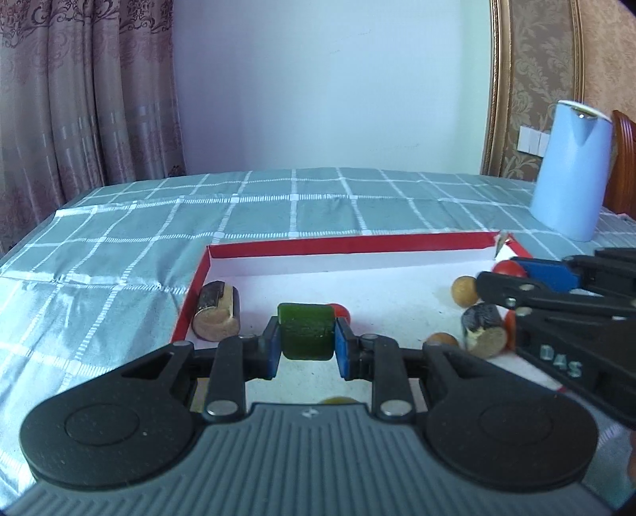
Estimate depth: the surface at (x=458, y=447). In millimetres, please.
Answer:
43 mm
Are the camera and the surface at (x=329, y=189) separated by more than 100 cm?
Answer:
no
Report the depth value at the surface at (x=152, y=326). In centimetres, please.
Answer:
21.7 cm
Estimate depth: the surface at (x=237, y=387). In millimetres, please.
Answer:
69 mm
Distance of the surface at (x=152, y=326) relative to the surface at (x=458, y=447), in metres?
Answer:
0.239 m
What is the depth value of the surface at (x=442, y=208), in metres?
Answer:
0.425 m
